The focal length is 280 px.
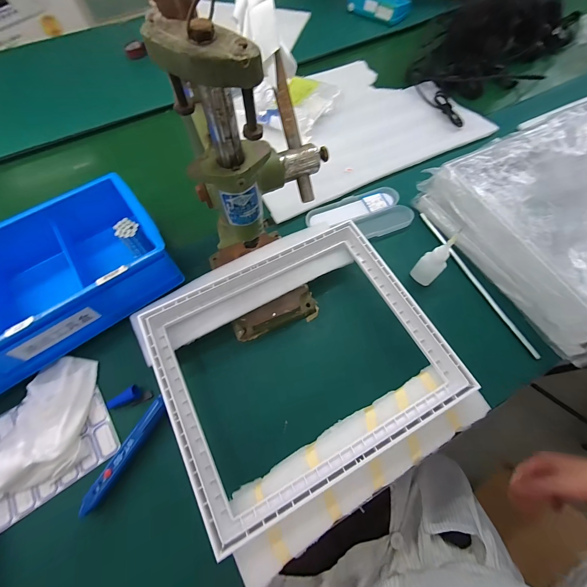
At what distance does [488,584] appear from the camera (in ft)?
1.04

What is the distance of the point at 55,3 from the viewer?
860 millimetres

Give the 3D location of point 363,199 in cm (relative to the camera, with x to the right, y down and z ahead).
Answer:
(12.9, -17.2, 51.5)

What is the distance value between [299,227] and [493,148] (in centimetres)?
33.3

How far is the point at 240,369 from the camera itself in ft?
1.36

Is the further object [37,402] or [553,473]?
[553,473]

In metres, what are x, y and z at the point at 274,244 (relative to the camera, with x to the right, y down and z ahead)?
(-0.030, -0.075, 0.432)

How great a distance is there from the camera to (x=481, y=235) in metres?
0.43

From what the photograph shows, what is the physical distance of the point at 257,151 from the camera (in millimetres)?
237

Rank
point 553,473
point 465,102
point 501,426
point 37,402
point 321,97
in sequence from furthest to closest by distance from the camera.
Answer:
point 501,426 → point 465,102 → point 321,97 → point 553,473 → point 37,402

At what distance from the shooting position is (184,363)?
1.243 ft

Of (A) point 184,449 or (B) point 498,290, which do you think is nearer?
(A) point 184,449

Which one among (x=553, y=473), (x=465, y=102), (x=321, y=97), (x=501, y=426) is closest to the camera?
(x=553, y=473)

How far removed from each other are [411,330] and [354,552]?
323 millimetres

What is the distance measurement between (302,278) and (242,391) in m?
0.19

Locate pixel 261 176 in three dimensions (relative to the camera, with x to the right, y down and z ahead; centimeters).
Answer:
(-3.0, -10.9, 26.1)

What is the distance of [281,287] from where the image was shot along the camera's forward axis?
0.41m

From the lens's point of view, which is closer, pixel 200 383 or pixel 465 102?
pixel 200 383

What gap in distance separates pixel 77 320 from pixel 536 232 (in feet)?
2.14

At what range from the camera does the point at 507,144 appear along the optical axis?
1.490 ft

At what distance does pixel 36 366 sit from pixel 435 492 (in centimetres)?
61.8

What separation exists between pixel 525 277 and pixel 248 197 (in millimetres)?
400

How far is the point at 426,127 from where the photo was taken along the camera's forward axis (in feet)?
1.96
